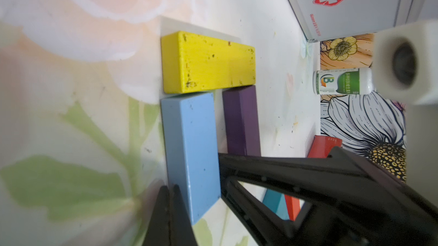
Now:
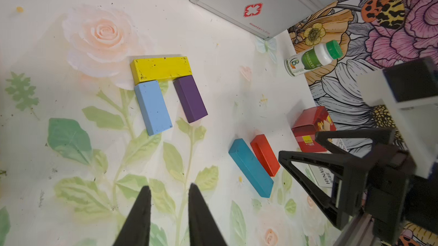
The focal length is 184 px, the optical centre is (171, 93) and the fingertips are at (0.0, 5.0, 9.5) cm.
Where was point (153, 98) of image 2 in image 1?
[202, 136]
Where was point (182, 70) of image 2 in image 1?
[246, 75]
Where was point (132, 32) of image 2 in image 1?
out of view
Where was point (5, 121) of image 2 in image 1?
out of view
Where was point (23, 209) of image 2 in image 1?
out of view
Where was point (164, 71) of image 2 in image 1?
[224, 72]
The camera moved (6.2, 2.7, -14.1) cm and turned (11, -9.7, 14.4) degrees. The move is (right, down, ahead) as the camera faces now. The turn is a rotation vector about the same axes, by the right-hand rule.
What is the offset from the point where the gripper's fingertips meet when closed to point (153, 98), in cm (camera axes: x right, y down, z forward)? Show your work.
In image 1: (202, 136)
Lens distortion: small
Corrected for the turn = (202, 136) rotated by (-11, 9.7, -14.4) degrees = (254, 164)
Shift in x = 254 - 153 = 101 px
Pixels from centre = 254 - 171 = 83 px
Depth = (focal length * move right - pixels from centre * move ahead) / shift = (184 * 6.2 - 83 * (-14.1)) / 101 = (1140.8 - (-1170.3)) / 101 = 2311.1 / 101 = 22.9 cm
Right of the camera = (x - centre x) * depth / focal length = (153 - 171) * 22.9 / 184 = -2.2 cm
Down from the camera = (y - centre y) * depth / focal length = (98 - 93) * 22.9 / 184 = 0.6 cm
Offset = (right, down, depth) - fingertips = (-2.2, 0.6, 22.9) - (0.0, 5.0, 9.5) = (-2.2, -4.4, 13.4) cm
Between the fingers? no
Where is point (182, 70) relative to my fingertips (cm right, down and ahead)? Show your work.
In image 1: (246, 75)
Lens distortion: small
Corrected for the turn = (246, 75) rotated by (-11, 9.7, -14.4) degrees = (281, 86)
Shift in x = 281 - 182 = 99 px
Pixels from centre = 281 - 171 = 110 px
Depth = (focal length * move right - pixels from centre * move ahead) / shift = (184 * 6.2 - 110 * (-14.1)) / 99 = (1140.8 - (-1551)) / 99 = 2691.8 / 99 = 27.2 cm
Right of the camera ~ 1.6 cm
Down from the camera ~ -3.1 cm
Offset = (right, down, depth) - fingertips = (1.6, -3.1, 27.2) - (0.0, 5.0, 9.5) = (1.6, -8.1, 17.7) cm
Between the fingers? no
